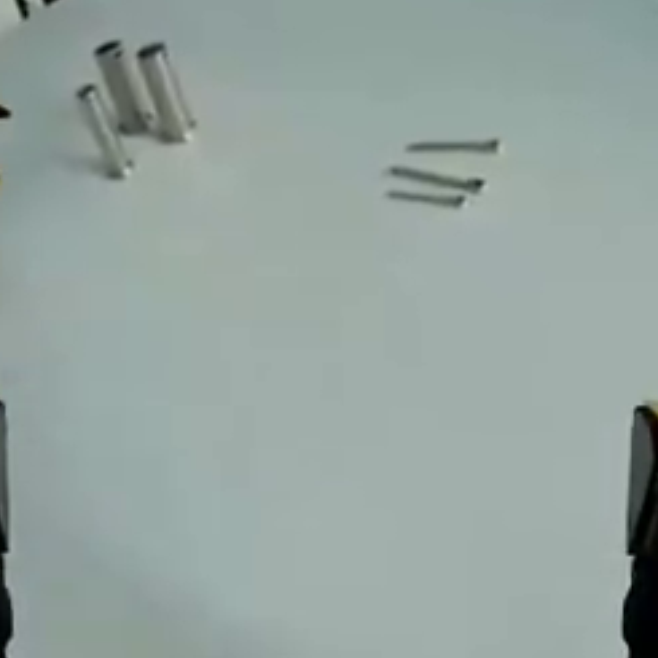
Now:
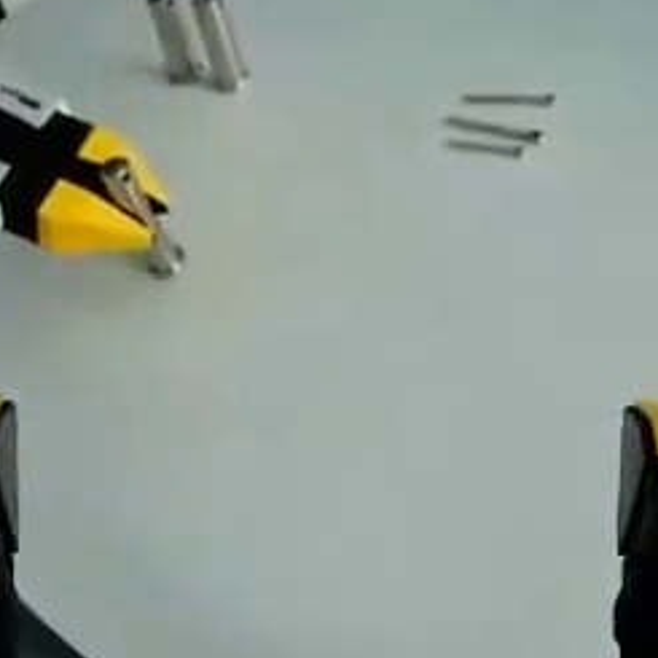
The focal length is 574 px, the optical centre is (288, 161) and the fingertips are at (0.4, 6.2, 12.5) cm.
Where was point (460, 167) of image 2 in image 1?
[407, 217]
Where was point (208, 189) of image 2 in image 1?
[156, 242]
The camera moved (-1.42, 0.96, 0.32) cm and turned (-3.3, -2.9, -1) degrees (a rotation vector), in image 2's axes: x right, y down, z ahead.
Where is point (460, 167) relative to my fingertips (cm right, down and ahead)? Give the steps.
Same point in image 1: (407, 217)
Lens distortion: too large to triangulate
Depth ≈ 27.2 cm
Right of the camera ≈ 8.4 cm
Down from the camera ≈ 0.3 cm
From the fingertips = (right, down, depth) − fingertips = (8.4, 0.3, 27.2) − (0.4, 6.2, 12.5) = (8.0, -5.9, 14.7) cm
If I closed now, would that point be between the fingertips? no
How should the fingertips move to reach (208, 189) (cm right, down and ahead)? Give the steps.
Same point in image 1: (156, 242)
Lens distortion: too large to triangulate
Depth ≈ 29.9 cm
Right of the camera = (x − centre x) × depth ÷ focal length = (208 − 288) × 29.9 ÷ 574 = -4.2 cm
Down from the camera = (y − centre y) × depth ÷ focal length = (189 − 161) × 29.9 ÷ 574 = 1.5 cm
From the fingertips = (right, down, depth) − fingertips = (-4.2, 1.5, 29.9) − (0.4, 6.2, 12.5) = (-4.6, -4.7, 17.4) cm
If I closed now, would that point be between the fingertips? no
